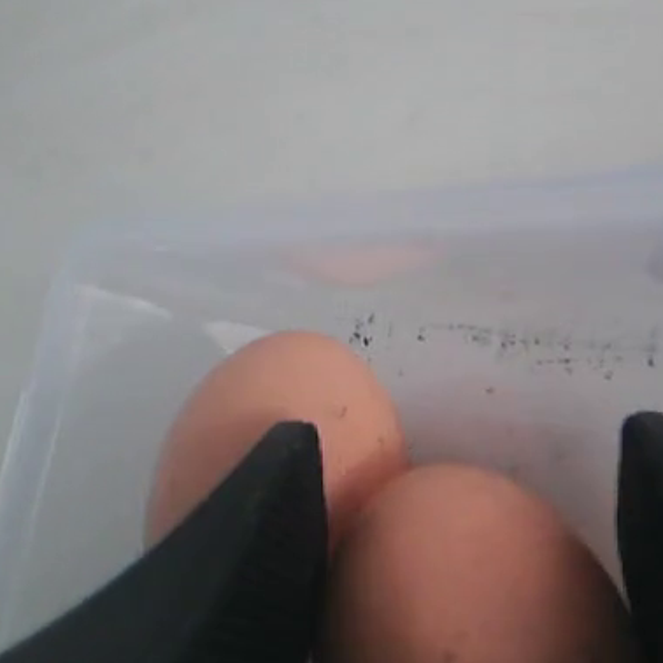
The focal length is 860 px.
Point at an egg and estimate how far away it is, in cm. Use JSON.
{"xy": [467, 593], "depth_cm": 9.9}
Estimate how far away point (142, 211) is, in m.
0.266
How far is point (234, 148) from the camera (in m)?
0.244
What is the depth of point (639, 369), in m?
0.143
